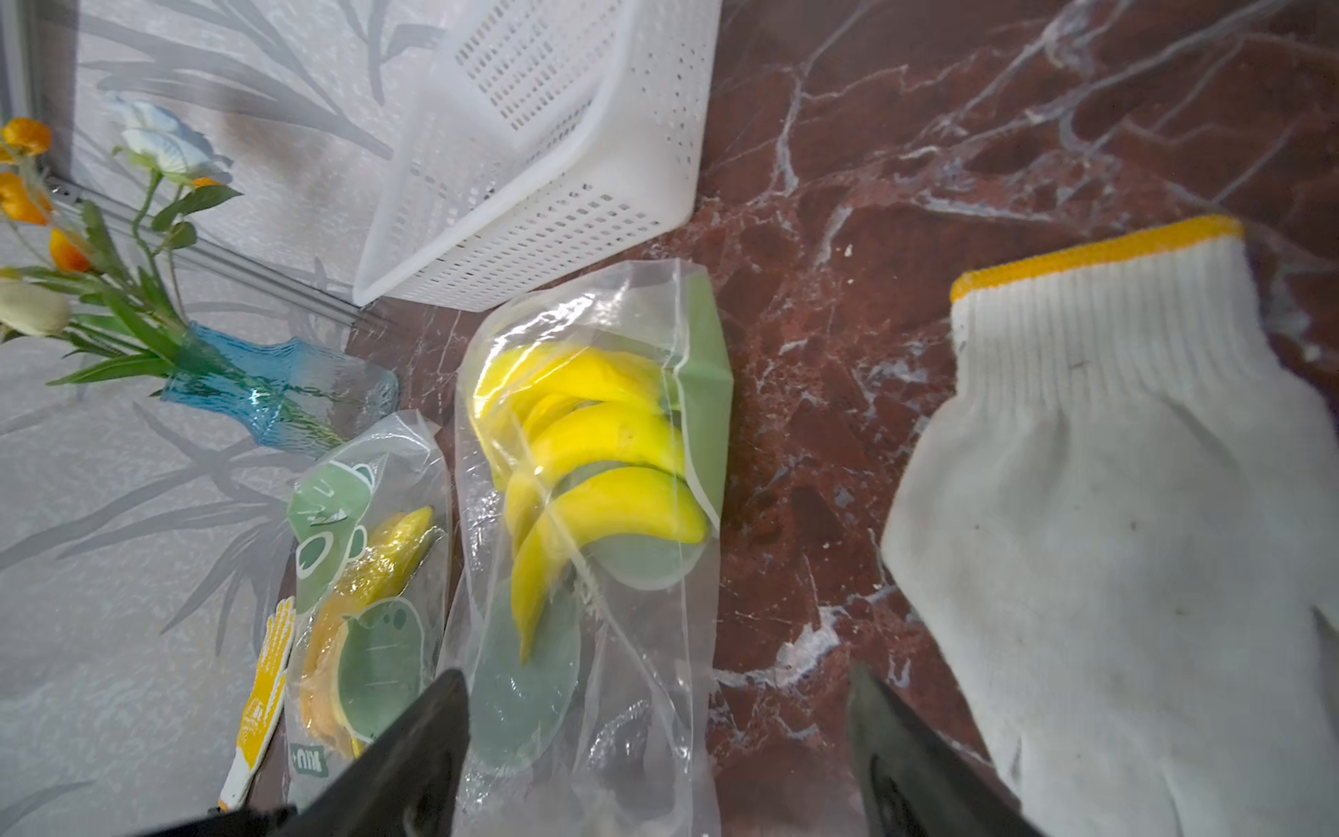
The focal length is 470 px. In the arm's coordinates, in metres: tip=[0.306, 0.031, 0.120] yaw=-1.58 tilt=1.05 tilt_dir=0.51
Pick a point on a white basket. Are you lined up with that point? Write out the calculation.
White basket: at (588, 146)
Going straight down, the gripper lands at: (859, 664)
Gap right in the image ≈ -0.053 m
Gap up in the image ≈ 0.197 m
Image right, in the arm's axes = (cos(yaw), sin(yaw)) = (cos(-1.58), sin(-1.58)) = (-0.009, -1.000)
Image up, in the arm's axes = (-sin(yaw), cos(yaw)) = (1.000, -0.009)
Move = gap right × image right + gap up × image up = -0.053 × (-0.009, -1.000) + 0.197 × (1.000, -0.009) = (0.197, 0.051) m
Goal = tip + move = (0.306, 0.031) + (0.197, 0.051) = (0.503, 0.082) m
Length of the move = √(0.197² + 0.051²) = 0.203 m
Lined up (within 0.02 m)? 0.203 ≥ 0.02, so no
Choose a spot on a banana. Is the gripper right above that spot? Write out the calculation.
Banana: at (630, 501)
Going straight down, the gripper lands at: (859, 664)
Gap right in the image ≈ -0.099 m
Gap up in the image ≈ 0.069 m
Image right, in the arm's axes = (cos(yaw), sin(yaw)) = (cos(-1.58), sin(-1.58)) = (-0.009, -1.000)
Image up, in the arm's axes = (-sin(yaw), cos(yaw)) = (1.000, -0.009)
Move = gap right × image right + gap up × image up = -0.099 × (-0.009, -1.000) + 0.069 × (1.000, -0.009) = (0.070, 0.098) m
Goal = tip + move = (0.306, 0.031) + (0.070, 0.098) = (0.376, 0.129) m
Length of the move = √(0.070² + 0.098²) = 0.120 m
Lined up (within 0.02 m)? 0.120 ≥ 0.02, so no
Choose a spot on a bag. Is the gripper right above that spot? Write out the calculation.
Bag: at (597, 385)
Going straight down, the gripper lands at: (859, 664)
Gap right in the image ≈ -0.104 m
Gap up in the image ≈ 0.125 m
Image right, in the arm's axes = (cos(yaw), sin(yaw)) = (cos(-1.58), sin(-1.58)) = (-0.009, -1.000)
Image up, in the arm's axes = (-sin(yaw), cos(yaw)) = (1.000, -0.009)
Move = gap right × image right + gap up × image up = -0.104 × (-0.009, -1.000) + 0.125 × (1.000, -0.009) = (0.126, 0.103) m
Goal = tip + move = (0.306, 0.031) + (0.126, 0.103) = (0.432, 0.134) m
Length of the move = √(0.126² + 0.103²) = 0.163 m
Lined up (within 0.02 m)? 0.163 ≥ 0.02, so no
